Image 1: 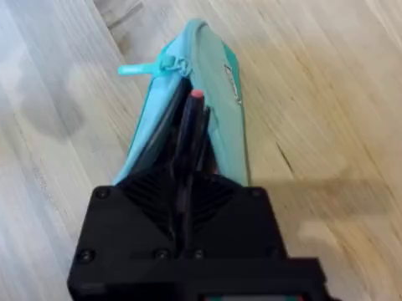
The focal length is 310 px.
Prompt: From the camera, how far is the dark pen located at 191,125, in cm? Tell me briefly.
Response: 17.9 centimetres from the camera.

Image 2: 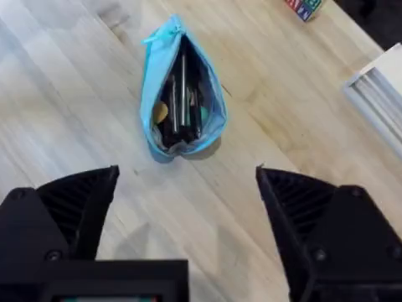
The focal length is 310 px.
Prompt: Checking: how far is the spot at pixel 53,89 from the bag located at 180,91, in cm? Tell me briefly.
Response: Around 20.6 centimetres.

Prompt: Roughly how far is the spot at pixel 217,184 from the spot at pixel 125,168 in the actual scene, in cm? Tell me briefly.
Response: Just about 14.7 centimetres.

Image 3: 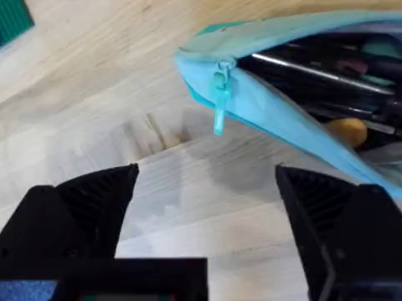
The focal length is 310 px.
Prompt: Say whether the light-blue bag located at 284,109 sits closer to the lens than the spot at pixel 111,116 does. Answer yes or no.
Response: yes

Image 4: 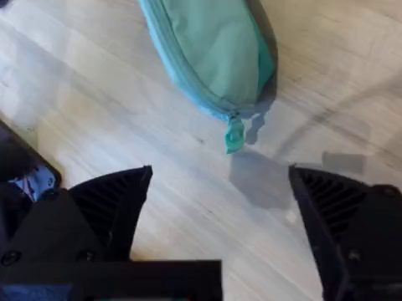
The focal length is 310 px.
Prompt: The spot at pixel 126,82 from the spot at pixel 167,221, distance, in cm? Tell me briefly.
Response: About 16.8 centimetres, straight-line.

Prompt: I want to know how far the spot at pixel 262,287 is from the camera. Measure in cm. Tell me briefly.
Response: 31.1 centimetres.

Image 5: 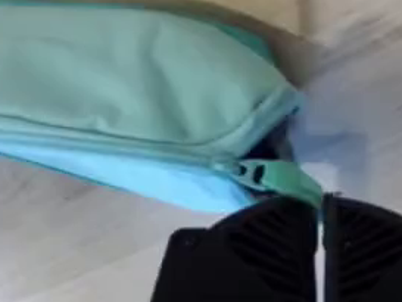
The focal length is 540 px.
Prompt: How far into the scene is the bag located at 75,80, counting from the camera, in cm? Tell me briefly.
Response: Depth: 22.4 centimetres.

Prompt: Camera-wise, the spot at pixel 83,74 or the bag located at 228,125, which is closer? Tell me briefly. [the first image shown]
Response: The bag located at 228,125.

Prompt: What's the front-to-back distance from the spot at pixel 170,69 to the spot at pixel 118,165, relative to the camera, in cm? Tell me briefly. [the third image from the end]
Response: 4.9 centimetres.

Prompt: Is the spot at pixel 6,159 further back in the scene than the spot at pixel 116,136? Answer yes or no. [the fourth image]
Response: yes

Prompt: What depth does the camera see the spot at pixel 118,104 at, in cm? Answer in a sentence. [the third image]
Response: Its depth is about 35.5 centimetres.

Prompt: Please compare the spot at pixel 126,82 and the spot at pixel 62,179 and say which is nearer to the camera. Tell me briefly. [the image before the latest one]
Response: Looks like the spot at pixel 126,82.

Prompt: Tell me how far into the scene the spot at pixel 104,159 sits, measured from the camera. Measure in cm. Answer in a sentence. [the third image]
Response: The camera is 37.8 centimetres from the spot at pixel 104,159.

